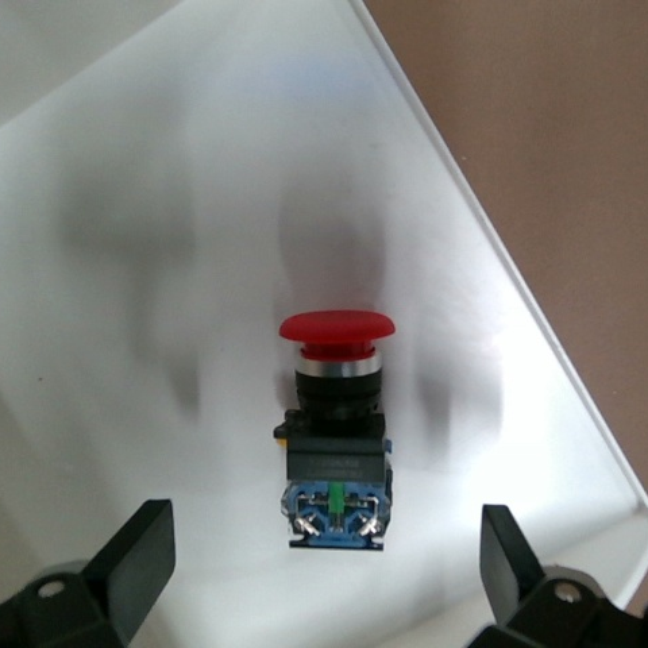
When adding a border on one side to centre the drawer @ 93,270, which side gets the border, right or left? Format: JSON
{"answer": "left"}

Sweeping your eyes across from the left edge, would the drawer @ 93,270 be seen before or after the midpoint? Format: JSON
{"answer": "before"}

